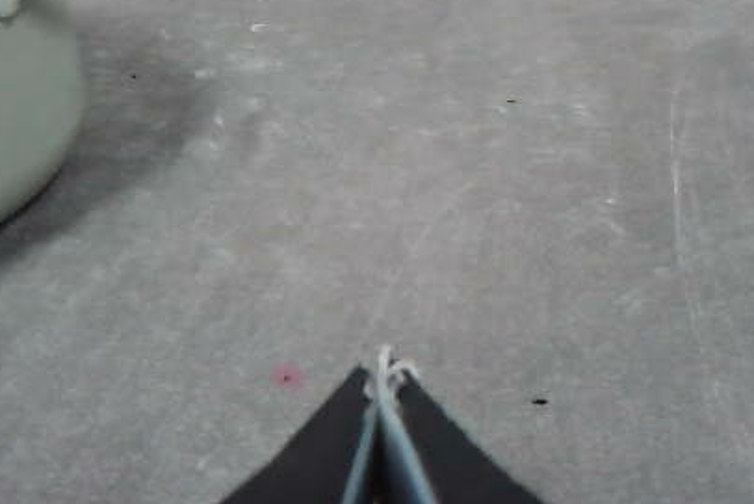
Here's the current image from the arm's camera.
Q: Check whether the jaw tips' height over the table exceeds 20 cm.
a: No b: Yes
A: a
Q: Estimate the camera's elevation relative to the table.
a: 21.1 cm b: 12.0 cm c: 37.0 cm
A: a
